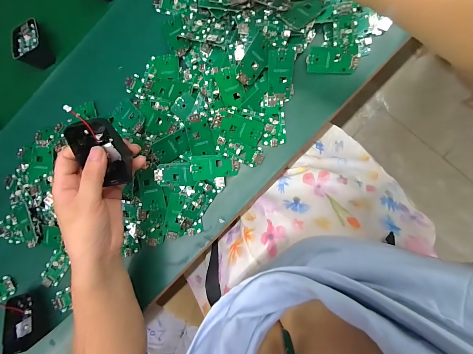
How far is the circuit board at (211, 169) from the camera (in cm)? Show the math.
Edges: (189, 169), (240, 164)
Physical size ≈ 6.7 cm
Size in the image = √((240 - 189)² + (169 - 164)²) = 51 px
Focal length ≈ 260 px
Distance from the camera = focal length · physical size / size in the image = 260 · 6.7 / 51 = 34.2 cm
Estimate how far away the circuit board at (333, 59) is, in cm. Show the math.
Edges: (306, 61), (359, 59)
Physical size ≈ 7.0 cm
Size in the image = √((359 - 306)² + (61 - 59)²) = 53 px
Distance from the camera = focal length · physical size / size in the image = 260 · 7.0 / 53 = 34.3 cm
